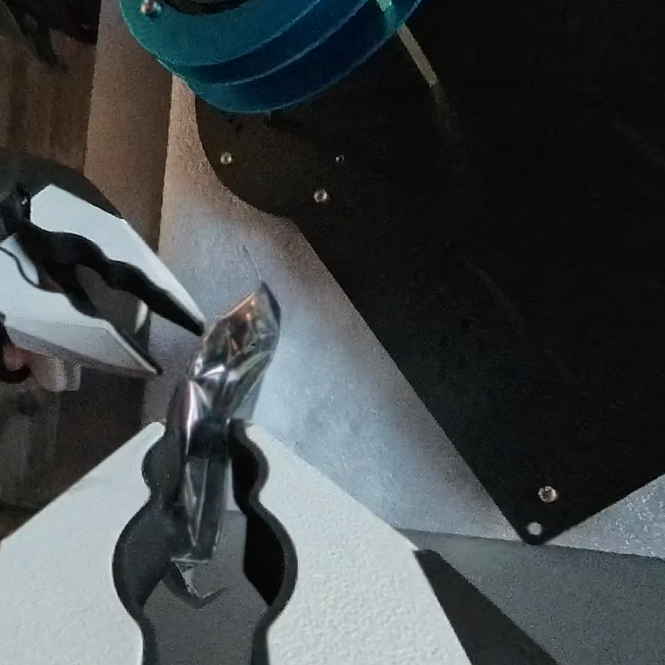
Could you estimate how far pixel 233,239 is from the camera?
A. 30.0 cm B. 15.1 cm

A. 30.0 cm

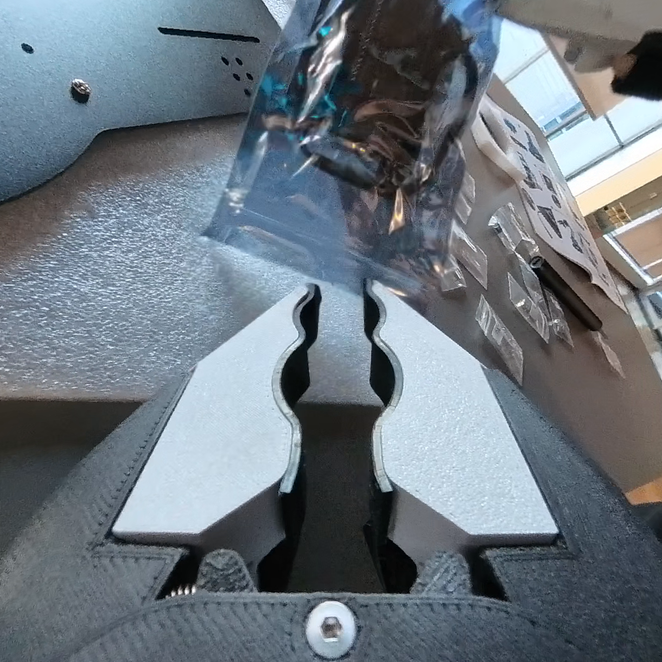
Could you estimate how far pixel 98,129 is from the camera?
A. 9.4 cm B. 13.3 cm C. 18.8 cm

B. 13.3 cm

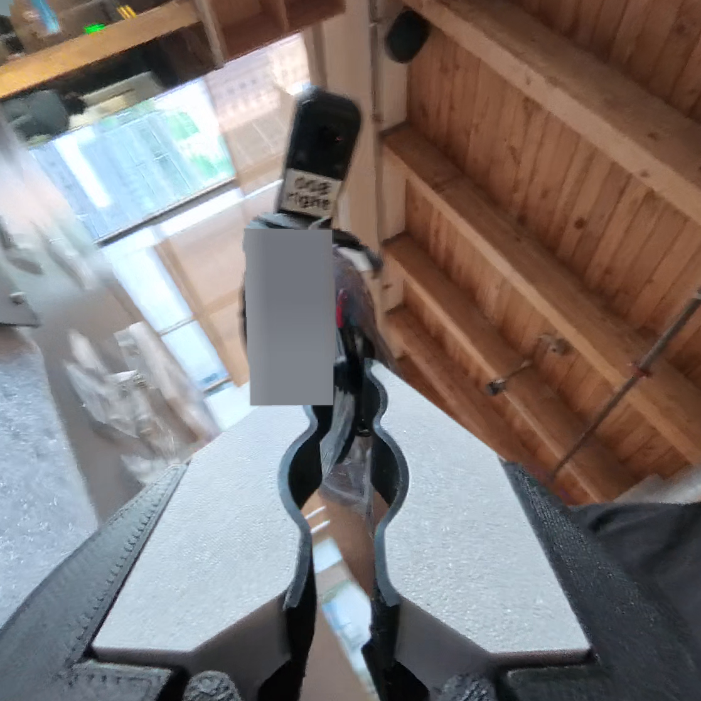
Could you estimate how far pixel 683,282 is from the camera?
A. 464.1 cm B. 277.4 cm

B. 277.4 cm

